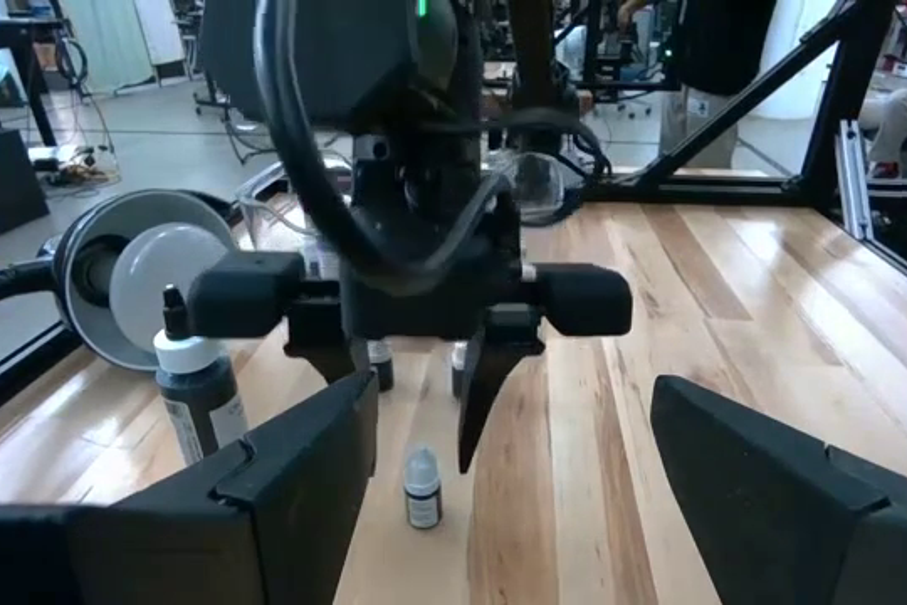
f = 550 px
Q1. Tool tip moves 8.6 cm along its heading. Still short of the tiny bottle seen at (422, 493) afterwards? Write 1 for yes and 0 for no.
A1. 1

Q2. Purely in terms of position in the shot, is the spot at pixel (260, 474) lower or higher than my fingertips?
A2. lower

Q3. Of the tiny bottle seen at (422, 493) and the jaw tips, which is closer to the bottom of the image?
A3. the tiny bottle seen at (422, 493)

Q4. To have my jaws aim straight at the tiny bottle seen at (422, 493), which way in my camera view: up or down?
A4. down

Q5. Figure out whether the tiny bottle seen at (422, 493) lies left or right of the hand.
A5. left

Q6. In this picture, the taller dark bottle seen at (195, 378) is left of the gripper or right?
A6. left

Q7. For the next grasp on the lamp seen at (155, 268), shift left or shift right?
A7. left

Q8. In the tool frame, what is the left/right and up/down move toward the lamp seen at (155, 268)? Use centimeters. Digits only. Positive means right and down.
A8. (-22.8, 4.4)

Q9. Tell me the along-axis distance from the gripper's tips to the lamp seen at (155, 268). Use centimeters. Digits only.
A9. 25.4

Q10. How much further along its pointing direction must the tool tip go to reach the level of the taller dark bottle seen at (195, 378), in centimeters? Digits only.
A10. 13.3

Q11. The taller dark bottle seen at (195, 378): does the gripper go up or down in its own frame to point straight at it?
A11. down

